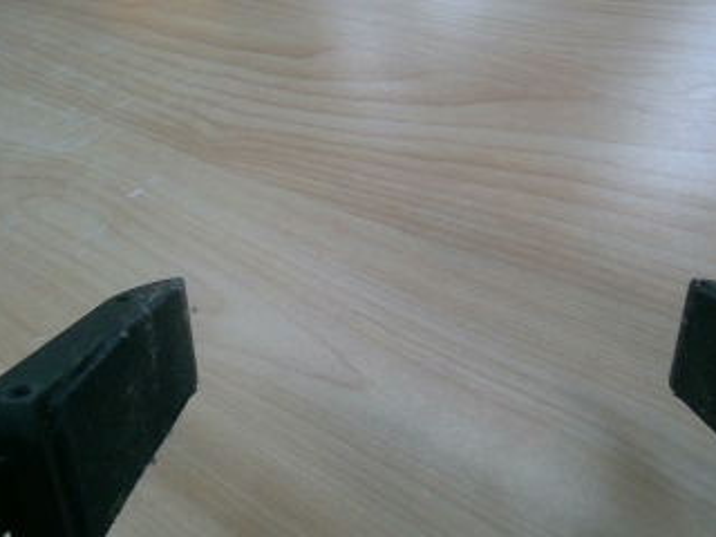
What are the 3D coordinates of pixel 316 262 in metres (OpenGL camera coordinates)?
(-0.012, 0.002, -0.148)

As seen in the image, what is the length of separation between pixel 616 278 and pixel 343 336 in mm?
76

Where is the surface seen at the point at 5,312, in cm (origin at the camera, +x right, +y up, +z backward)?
(-10.8, -1.3, -15.7)

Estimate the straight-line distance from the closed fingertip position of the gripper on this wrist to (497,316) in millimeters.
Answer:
27

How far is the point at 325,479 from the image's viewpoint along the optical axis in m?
0.110

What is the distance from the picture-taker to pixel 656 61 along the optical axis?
18.3cm

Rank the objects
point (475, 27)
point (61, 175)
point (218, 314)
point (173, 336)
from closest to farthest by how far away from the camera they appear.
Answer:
point (173, 336) → point (218, 314) → point (61, 175) → point (475, 27)

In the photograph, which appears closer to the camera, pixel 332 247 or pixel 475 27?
pixel 332 247

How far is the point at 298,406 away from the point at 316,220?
0.203 feet

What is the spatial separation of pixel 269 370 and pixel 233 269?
3.8 centimetres

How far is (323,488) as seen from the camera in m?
0.109

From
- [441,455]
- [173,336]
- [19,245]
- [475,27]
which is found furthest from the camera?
[475,27]

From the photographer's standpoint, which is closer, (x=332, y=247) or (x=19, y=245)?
(x=332, y=247)

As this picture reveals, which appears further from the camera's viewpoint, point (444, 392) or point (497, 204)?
point (497, 204)

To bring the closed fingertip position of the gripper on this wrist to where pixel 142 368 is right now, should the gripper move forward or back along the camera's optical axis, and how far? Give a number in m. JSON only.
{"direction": "back", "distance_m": 0.036}

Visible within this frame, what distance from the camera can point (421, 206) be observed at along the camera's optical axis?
15.5 cm

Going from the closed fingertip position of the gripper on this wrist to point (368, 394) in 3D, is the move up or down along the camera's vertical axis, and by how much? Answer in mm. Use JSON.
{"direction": "down", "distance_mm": 25}

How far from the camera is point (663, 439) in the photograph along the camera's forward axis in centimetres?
10.2

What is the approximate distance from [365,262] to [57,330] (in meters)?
0.092

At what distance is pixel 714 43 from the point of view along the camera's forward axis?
183 mm

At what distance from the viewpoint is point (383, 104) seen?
0.192 m

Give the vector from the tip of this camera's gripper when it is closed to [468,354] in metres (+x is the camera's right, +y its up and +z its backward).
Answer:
(0.011, -0.016, -0.011)

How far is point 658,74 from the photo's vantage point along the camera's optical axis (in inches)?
6.98

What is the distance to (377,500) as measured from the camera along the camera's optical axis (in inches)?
4.17

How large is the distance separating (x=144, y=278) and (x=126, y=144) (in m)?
0.075

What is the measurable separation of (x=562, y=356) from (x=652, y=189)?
6.8cm

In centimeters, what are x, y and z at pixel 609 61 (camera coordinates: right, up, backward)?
(10.1, 8.3, -18.7)
